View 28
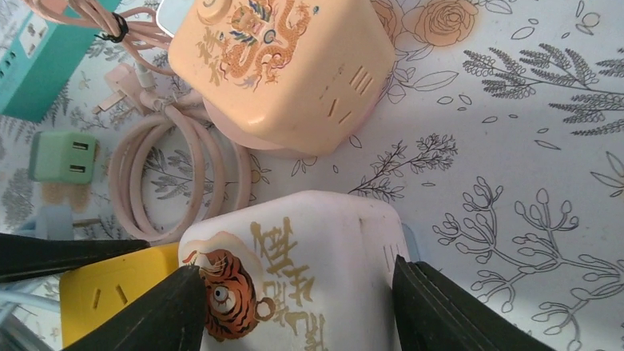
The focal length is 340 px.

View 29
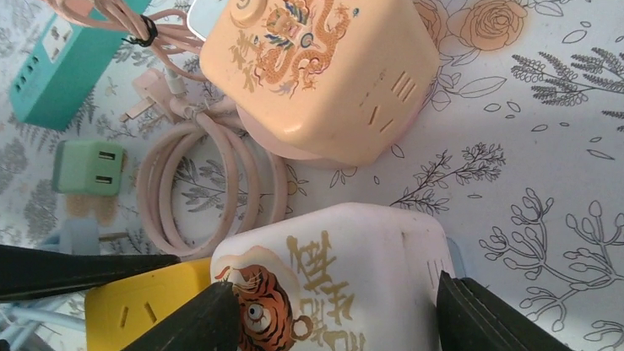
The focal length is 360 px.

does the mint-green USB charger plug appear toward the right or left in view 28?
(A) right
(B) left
(B) left

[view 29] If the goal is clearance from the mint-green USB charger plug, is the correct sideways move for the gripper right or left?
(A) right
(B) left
(A) right

